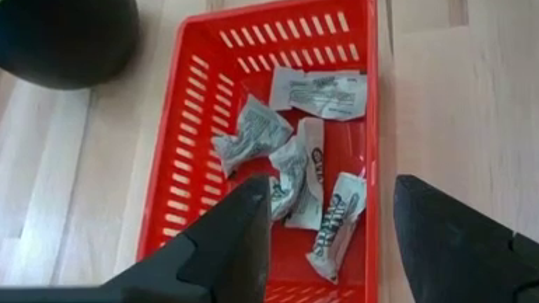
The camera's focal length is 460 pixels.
which way to nudge the arm for the red basket @ x=207, y=97, left or right
Answer:
left
How far ahead of the fingertips is the red basket @ x=207, y=97, measured along the gripper's pointing direction? Answer in centimetres.
Answer:
approx. 15.7 cm
